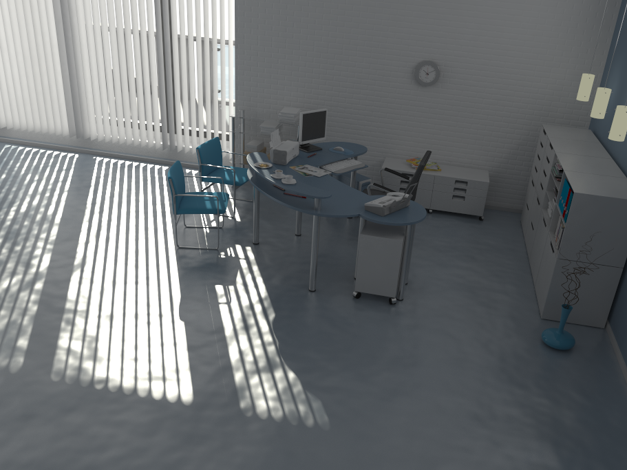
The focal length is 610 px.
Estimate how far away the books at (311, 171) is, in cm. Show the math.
Edges: (293, 168), (329, 172)
Real size ≈ 35.0 cm
Size in the image = √((329 - 293)² + (172 - 168)²) = 36 px
Distance = focal length × real size / size in the image = 610 × 35.0 / 36 = 593.1 cm
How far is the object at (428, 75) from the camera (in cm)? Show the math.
Edges: (413, 73), (440, 73)
Real size ≈ 30.2 cm
Size in the image = 440 - 413 = 27 px
Distance = focal length × real size / size in the image = 610 × 30.2 / 27 = 682.3 cm
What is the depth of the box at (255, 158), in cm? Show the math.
Edges: (243, 159), (268, 157)
Real size ≈ 31.1 cm
Size in the image = √((268 - 243)² + (159 - 157)²) = 25 px
Distance = focal length × real size / size in the image = 610 × 31.1 / 25 = 758.8 cm
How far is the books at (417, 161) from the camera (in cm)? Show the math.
Edges: (406, 161), (438, 165)
Real size ≈ 38.5 cm
Size in the image = √((438 - 406)² + (165 - 161)²) = 32 px
Distance = focal length × real size / size in the image = 610 × 38.5 / 32 = 733.9 cm
